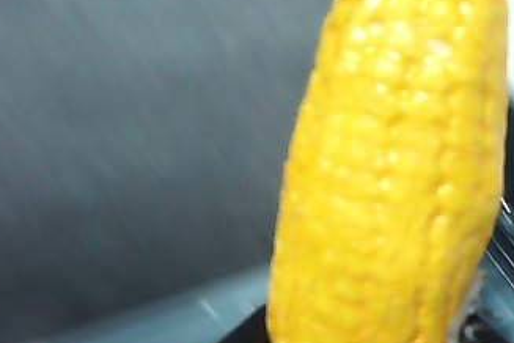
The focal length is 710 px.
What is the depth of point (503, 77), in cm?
11.0
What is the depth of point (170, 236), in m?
0.39
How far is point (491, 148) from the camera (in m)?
0.11
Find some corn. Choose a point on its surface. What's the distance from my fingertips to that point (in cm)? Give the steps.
Where the fingertips would meet: pixel (363, 325), depth ≈ 13.4 cm
Corn: pixel (392, 239), depth ≈ 10.2 cm
Forward = object depth − fingertip depth = 10.2 − 13.4 = -3.2 cm
Right of the fingertips ≈ 0.4 cm
Down from the fingertips ≈ -1.8 cm
Distance = √(forward² + right² + down²) = √((-3.2)² + 0.4² + (-1.8)²) = 3.7 cm
